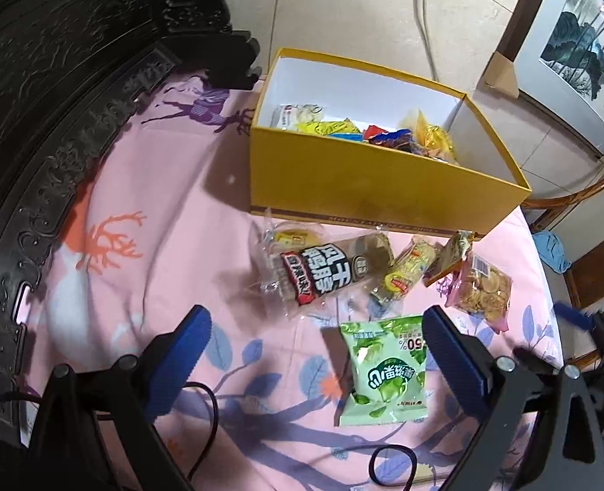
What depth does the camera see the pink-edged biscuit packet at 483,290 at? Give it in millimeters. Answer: 267
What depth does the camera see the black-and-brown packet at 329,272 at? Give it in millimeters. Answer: 211
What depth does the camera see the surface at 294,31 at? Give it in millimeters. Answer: 409
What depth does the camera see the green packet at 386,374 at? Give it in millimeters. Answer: 213
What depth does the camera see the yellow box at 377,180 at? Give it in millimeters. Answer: 244
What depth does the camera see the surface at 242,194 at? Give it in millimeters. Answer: 319
